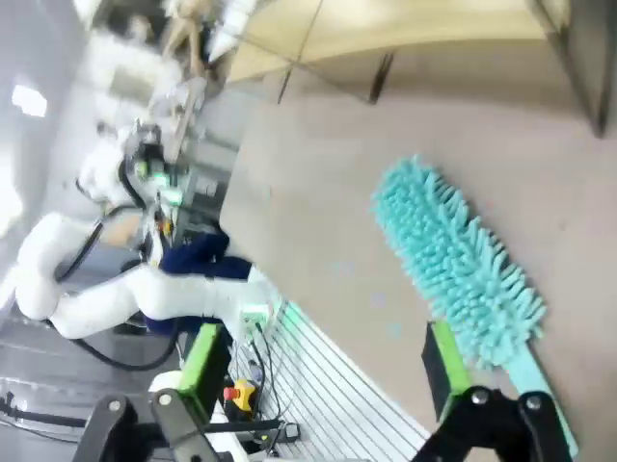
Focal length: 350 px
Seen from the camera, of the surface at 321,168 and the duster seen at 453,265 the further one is the surface at 321,168.
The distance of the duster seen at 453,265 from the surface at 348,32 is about thirty-two centimetres.
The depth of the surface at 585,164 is twenty-seven centimetres.
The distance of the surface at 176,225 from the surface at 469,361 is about two hundred twenty-one centimetres.
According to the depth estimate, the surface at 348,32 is thirty-nine centimetres from the camera.
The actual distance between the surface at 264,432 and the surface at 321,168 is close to seventy-three centimetres.
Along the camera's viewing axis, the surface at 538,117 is thirty-three centimetres out.
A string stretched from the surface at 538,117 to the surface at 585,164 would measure eight centimetres.
